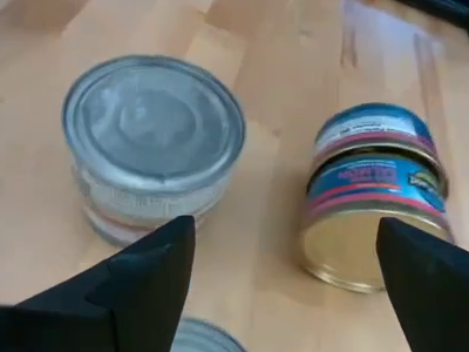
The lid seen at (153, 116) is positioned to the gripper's left.
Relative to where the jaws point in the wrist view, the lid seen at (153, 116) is 1.7 centimetres up.
